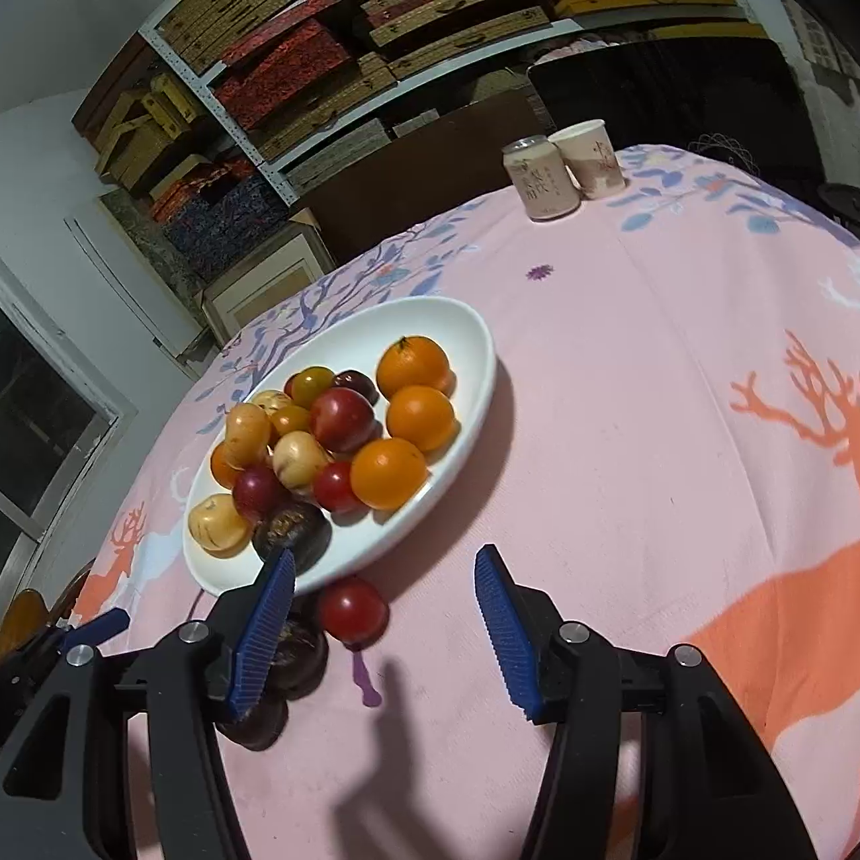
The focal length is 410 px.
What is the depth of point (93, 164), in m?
1.110
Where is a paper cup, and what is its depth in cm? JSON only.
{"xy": [583, 144], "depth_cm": 29.7}
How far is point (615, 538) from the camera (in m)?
0.140
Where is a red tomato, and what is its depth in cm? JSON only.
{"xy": [352, 610], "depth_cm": 16.5}
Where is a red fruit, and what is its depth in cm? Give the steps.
Location: (341, 416)
Edge pixels: (310, 419), (374, 419)
Apparent size = 374 - 310 = 64 px
Real size ~ 3.9 cm
Distance = focal length * real size / apparent size = 410 * 3.9 / 64 = 25.0 cm
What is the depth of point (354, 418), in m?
0.239
